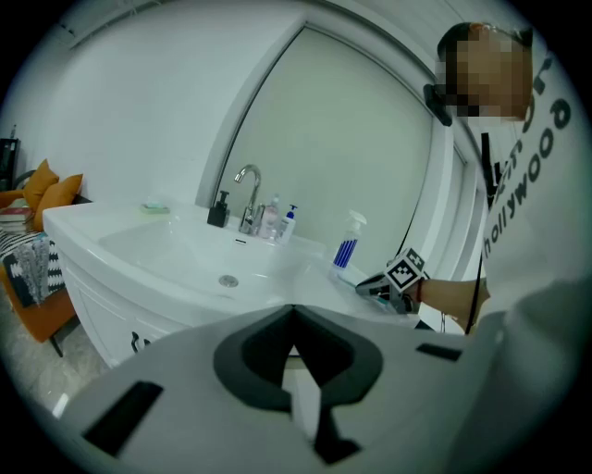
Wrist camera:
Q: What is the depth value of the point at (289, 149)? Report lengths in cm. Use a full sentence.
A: The point at (289, 149) is at a depth of 74.0 cm.
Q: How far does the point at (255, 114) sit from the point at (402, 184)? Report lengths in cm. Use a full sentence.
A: The distance from the point at (402, 184) to the point at (255, 114) is 122.3 cm.
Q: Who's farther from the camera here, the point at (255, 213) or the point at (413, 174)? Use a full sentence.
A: Of the two, the point at (255, 213) and the point at (413, 174), the farther is the point at (413, 174).
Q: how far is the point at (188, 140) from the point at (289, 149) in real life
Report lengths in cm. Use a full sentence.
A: In the real scene, the point at (289, 149) and the point at (188, 140) are separated by 53.6 cm, point to point.
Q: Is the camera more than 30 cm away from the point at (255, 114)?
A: yes
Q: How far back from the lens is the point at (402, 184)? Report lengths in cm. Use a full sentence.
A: The point at (402, 184) lies at roughly 97.2 cm from the camera.
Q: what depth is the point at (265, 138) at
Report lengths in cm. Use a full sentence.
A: The distance between the lens and the point at (265, 138) is 69.3 cm.
